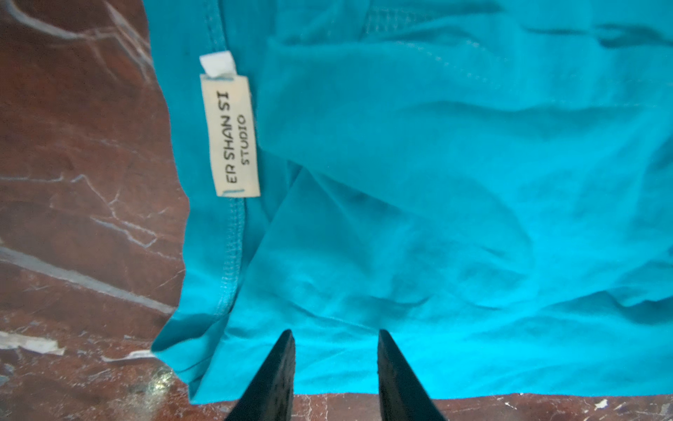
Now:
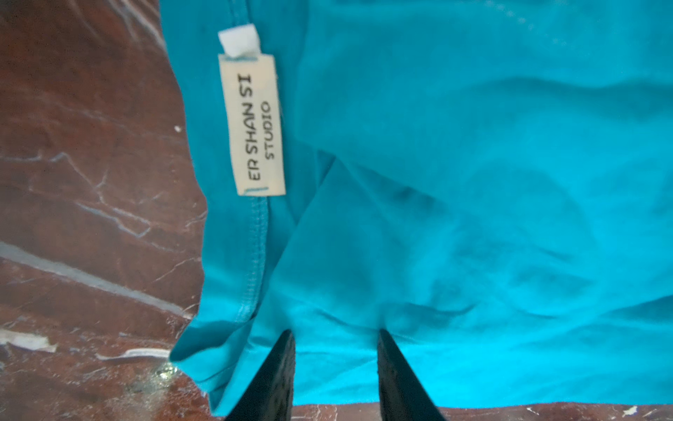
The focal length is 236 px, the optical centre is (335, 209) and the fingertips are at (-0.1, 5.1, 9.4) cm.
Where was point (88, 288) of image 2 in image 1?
[97, 294]
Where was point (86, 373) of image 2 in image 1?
[91, 375]
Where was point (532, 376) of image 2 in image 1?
[490, 367]
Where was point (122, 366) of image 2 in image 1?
[125, 368]
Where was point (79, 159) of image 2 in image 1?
[95, 180]
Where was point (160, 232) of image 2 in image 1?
[164, 243]
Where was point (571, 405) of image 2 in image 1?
[545, 398]
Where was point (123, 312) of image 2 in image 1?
[129, 316]
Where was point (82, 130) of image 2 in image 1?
[100, 155]
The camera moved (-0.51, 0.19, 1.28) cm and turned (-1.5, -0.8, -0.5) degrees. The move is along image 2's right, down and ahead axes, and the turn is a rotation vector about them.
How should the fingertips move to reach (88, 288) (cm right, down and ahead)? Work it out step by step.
In image 1: (97, 294)
Lens distortion: small
With the camera's turn undone = (97, 294) rotated by (1.5, 0.8, 0.5) degrees = (105, 284)
Parallax in x = 105 - 88 = 17 px
Pixels from centre = 105 - 335 = -230 px
Depth = (focal length * move right - pixels from centre * move ahead) / parallax = (236 * (-0.51) - (-230) * 1.28) / 17 = (-120.36 - (-294.4)) / 17 = 174.04 / 17 = 10.2 cm
Right of the camera: about -10.7 cm
Down from the camera: about 3.2 cm
From the fingertips = (right, down, depth) - fingertips = (-10.7, 3.2, 10.2) - (-0.1, 5.1, 9.4) = (-10.6, -1.9, 0.8) cm
Would closing now pinch that exact spot? no
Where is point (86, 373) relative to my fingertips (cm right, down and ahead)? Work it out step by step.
In image 1: (91, 375)
Lens distortion: small
With the camera's turn undone = (91, 375) rotated by (1.5, 0.8, 0.5) degrees = (101, 362)
Parallax in x = 101 - 86 = 15 px
Pixels from centre = 101 - 335 = -234 px
Depth = (focal length * move right - pixels from centre * move ahead) / parallax = (236 * (-0.51) - (-234) * 1.28) / 15 = (-120.36 - (-299.52)) / 15 = 179.16 / 15 = 11.9 cm
Right of the camera: about -12.6 cm
Down from the camera: about 7.7 cm
From the fingertips = (right, down, depth) - fingertips = (-12.6, 7.7, 11.9) - (-0.1, 5.1, 9.4) = (-12.5, 2.6, 2.5) cm
Would closing now pinch that exact spot? no
